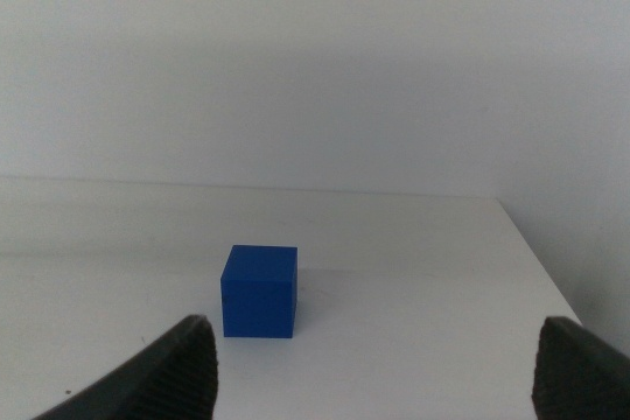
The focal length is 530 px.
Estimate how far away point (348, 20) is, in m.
0.582
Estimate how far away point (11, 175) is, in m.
0.655
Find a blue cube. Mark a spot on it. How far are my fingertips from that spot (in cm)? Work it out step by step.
Where the fingertips would meet: at (375, 355), depth ~ 11.9 cm
Blue cube: at (259, 275), depth ~ 37.6 cm
Forward = object depth - fingertip depth = 37.6 - 11.9 = 25.7 cm
Right of the fingertips ~ -6.7 cm
Down from the fingertips ~ 1.3 cm
Straight-line distance = sqrt(forward**2 + right**2 + down**2) = sqrt(25.7**2 + (-6.7)**2 + 1.3**2) = 26.6 cm
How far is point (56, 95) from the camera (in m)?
0.613
